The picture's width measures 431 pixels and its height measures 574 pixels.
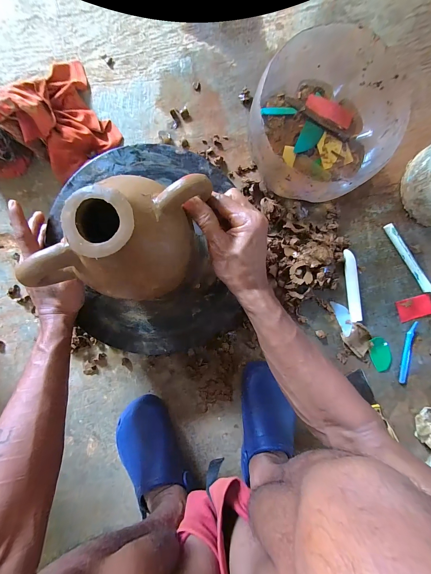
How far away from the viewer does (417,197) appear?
0.451 meters

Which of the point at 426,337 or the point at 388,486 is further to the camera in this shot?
the point at 426,337

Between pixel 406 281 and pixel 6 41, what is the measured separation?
0.903 meters

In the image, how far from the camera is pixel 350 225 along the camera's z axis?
0.496m

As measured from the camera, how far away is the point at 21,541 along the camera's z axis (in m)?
0.227

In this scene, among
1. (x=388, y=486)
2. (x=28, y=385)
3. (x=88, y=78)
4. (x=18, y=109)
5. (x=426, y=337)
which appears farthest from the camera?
(x=426, y=337)

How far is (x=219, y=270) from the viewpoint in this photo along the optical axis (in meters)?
0.277

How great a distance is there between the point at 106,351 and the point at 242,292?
13.44 inches

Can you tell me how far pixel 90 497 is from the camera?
484 mm

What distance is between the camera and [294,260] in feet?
1.512

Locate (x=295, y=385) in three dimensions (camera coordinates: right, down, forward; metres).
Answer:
(0.102, 0.125, 0.299)

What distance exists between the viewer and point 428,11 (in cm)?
48.0

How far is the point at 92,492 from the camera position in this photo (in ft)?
1.588

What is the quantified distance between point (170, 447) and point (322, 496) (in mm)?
411

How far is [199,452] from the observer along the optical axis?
0.490 metres

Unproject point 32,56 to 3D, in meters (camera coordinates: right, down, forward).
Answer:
(-0.342, -0.432, 0.441)

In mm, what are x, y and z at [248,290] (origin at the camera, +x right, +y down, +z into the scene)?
(39, 4, 279)

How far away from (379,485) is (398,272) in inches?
19.43

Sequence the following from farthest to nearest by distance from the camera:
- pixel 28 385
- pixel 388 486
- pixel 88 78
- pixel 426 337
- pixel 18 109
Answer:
pixel 426 337 → pixel 88 78 → pixel 18 109 → pixel 28 385 → pixel 388 486

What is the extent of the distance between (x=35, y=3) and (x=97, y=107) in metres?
0.213

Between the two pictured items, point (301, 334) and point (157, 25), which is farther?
point (157, 25)

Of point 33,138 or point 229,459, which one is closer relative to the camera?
point 33,138

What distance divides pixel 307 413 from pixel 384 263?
373 mm
